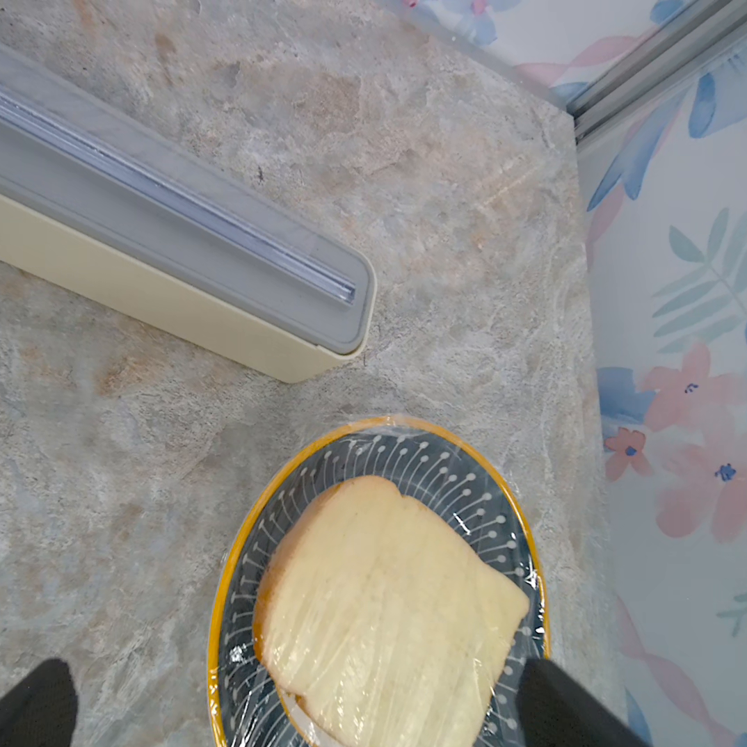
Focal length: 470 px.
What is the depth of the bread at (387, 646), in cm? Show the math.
True span ≈ 12.4 cm
Edge pixels: (318, 724), (473, 552)
Apparent span = √((473 - 318)² + (724 - 552)²) = 232 px
Depth = focal length · true span / apparent span = 470 · 12.4 / 232 = 25.1 cm
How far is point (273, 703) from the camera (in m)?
0.228
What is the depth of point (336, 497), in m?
0.239
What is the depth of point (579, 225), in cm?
47.1
